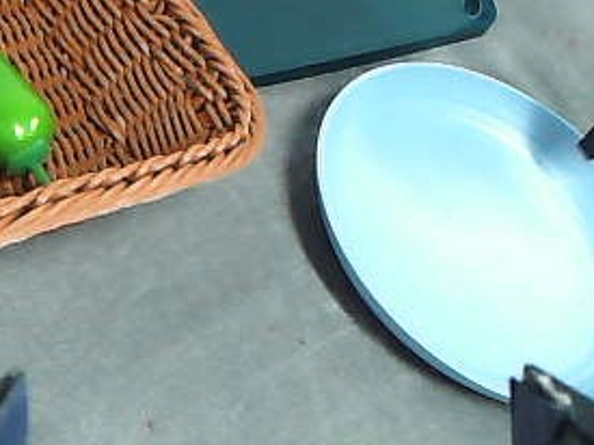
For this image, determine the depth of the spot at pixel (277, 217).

About 0.442 m from the camera.

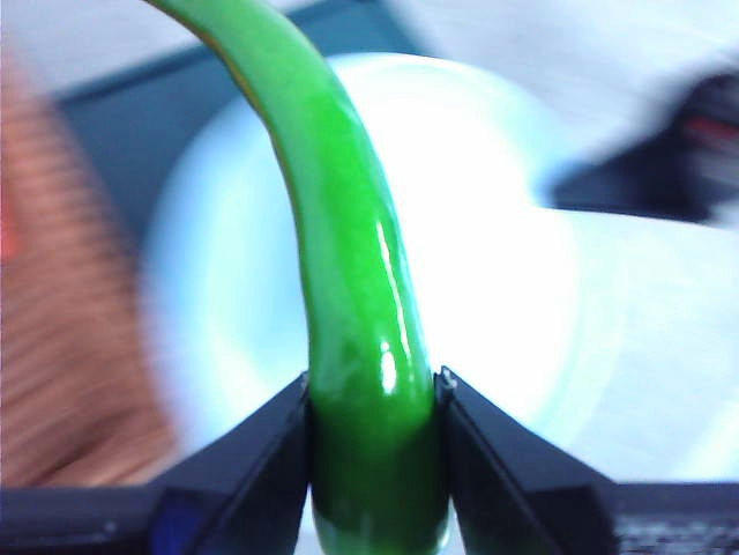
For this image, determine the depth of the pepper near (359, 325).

About 0.104 m from the camera.

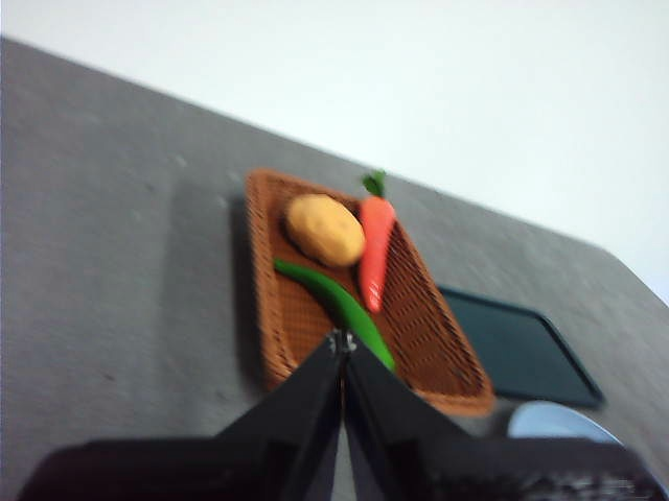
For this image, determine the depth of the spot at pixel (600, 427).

About 0.498 m from the camera.

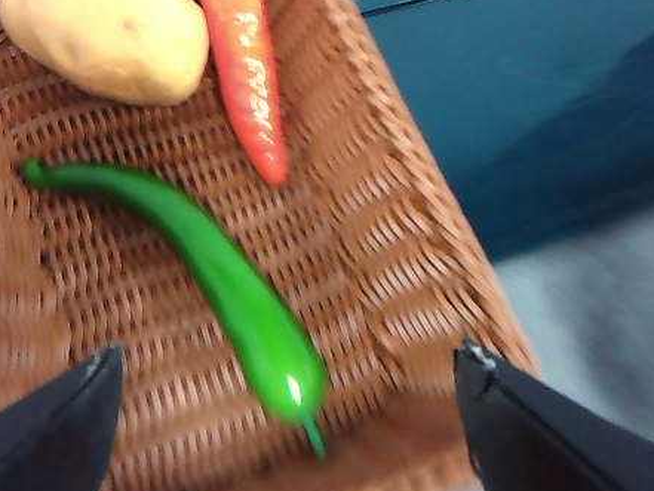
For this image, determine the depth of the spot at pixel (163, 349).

About 0.289 m from the camera.

